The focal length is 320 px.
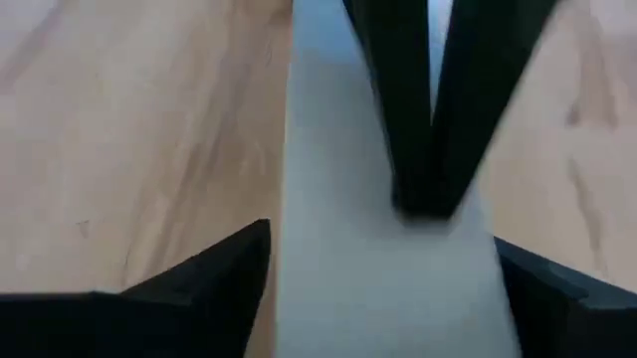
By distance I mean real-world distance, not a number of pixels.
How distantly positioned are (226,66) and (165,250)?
10.2cm

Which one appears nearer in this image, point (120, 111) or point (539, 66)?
point (120, 111)

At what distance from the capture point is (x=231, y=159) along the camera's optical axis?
0.148 meters

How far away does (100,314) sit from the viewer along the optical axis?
0.113 feet

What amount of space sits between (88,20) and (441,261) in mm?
227

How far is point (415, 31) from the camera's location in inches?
2.57

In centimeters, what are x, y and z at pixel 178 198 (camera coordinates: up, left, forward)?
(-0.7, 6.1, 13.8)

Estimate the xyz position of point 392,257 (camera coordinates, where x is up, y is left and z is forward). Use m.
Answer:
(-0.018, -0.017, 0.076)

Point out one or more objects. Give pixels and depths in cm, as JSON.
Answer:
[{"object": "pale white strip", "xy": [378, 268], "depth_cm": 7.5}]

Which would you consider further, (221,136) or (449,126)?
(221,136)

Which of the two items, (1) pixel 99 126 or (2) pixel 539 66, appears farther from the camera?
(2) pixel 539 66

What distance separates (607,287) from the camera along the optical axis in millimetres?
63

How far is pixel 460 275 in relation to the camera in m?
0.075

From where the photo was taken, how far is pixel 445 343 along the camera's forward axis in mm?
69

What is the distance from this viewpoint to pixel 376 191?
83 millimetres

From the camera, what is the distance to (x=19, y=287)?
0.390 ft

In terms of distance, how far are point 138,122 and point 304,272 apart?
126 millimetres

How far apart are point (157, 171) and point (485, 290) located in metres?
0.134
